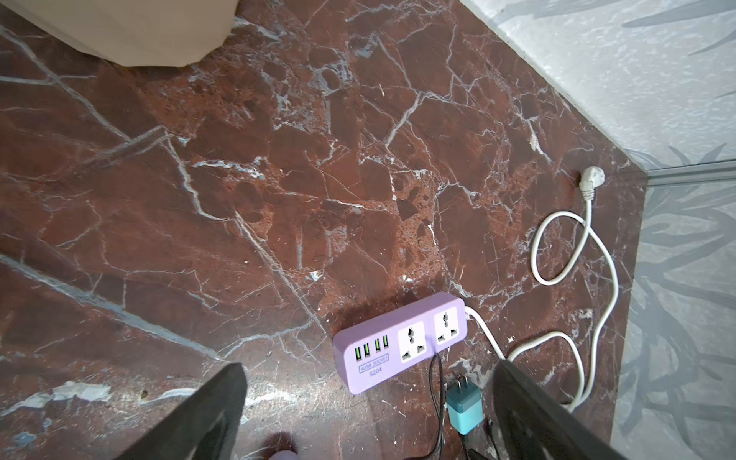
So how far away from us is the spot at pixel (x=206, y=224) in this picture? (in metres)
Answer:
0.218
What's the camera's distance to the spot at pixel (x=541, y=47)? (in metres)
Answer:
0.410
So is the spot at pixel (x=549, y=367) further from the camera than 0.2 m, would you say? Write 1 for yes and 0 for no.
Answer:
1
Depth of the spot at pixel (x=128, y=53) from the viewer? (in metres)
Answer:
0.182
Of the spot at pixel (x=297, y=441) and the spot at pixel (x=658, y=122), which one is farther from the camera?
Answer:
spot at pixel (x=658, y=122)
